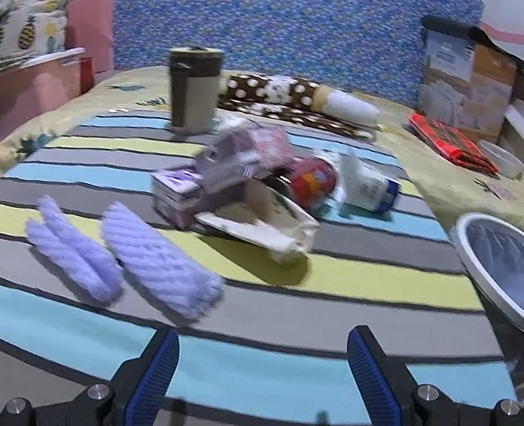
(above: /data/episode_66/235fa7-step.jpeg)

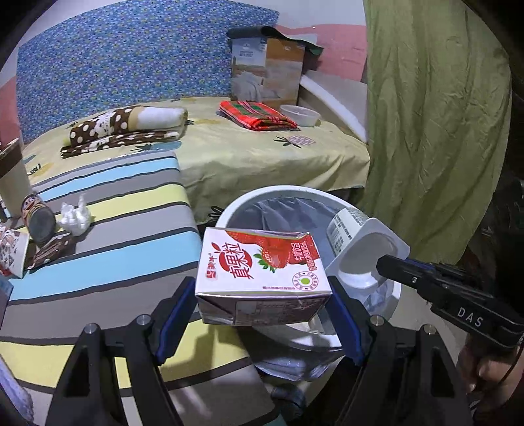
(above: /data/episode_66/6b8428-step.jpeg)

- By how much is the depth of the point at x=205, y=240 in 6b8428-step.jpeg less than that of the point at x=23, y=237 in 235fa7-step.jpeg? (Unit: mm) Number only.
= 106
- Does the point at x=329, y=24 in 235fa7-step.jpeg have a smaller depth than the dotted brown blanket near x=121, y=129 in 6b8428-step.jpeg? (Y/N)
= N
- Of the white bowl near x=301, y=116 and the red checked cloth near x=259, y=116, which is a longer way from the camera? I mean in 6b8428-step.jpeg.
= white bowl
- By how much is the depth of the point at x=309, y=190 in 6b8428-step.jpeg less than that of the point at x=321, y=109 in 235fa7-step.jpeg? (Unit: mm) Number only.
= 513
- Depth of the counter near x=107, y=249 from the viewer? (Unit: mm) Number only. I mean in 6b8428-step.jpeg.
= 179
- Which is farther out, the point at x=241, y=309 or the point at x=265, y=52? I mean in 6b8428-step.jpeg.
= point at x=265, y=52
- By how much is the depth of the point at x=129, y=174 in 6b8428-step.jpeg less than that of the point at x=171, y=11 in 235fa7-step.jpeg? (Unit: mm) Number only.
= 959
